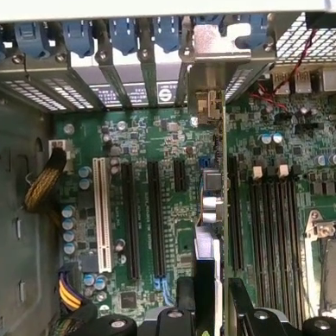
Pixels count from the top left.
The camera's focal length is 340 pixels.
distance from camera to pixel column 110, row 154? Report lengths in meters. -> About 0.274 meters
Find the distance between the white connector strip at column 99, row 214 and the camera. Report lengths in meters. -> About 0.259 meters
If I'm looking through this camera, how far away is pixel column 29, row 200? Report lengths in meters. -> About 0.205 meters
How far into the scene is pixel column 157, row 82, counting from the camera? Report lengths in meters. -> About 0.205 meters
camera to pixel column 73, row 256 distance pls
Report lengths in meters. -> About 0.270 meters
